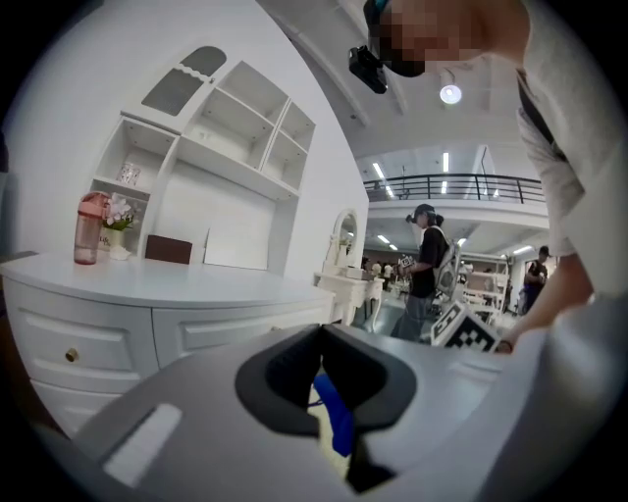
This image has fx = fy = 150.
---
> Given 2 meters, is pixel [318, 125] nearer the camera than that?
Yes
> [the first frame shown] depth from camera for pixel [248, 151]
Roughly 0.815 meters
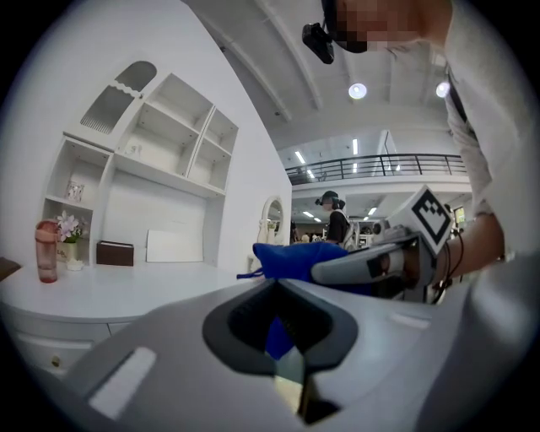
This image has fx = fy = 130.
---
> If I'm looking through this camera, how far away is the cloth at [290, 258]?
Roughly 0.138 meters
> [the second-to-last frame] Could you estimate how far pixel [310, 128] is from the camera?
Roughly 0.958 meters
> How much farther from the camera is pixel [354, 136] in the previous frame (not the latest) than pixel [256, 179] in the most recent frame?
2.731 meters
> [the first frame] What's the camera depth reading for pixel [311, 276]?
Roughly 1.424 meters
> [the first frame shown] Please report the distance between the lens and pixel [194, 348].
Roughly 0.237 meters
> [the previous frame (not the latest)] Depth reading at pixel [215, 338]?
Roughly 0.275 meters
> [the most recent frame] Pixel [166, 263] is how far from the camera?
Roughly 0.646 meters
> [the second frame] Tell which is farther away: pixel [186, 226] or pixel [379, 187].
Pixel [379, 187]
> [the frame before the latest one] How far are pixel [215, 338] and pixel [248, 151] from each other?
Roughly 1.049 meters
